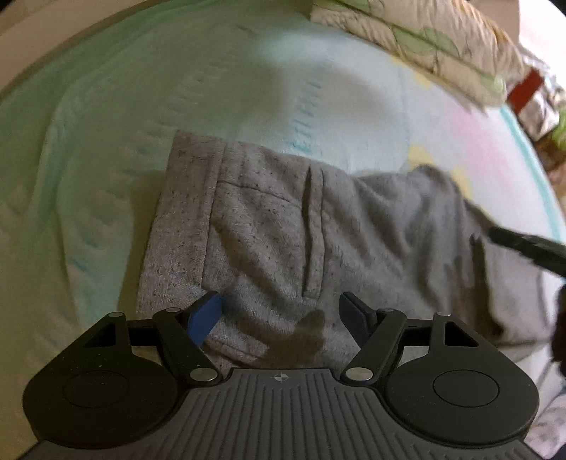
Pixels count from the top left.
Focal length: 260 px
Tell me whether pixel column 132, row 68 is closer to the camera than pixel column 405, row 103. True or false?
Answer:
true
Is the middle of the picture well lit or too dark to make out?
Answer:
Well lit
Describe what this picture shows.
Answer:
A black gripper is positioned over a crumpled grey garment lying on a pale green, patterned sheet, with a patterned cushion or pillow near the top.
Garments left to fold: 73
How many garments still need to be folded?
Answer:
There are 73 garments left to fold.
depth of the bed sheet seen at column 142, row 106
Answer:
232 millimetres
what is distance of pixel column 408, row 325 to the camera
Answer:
85 millimetres
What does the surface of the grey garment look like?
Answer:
It is a dark grey fabric with a fine speckled look and visible seams.
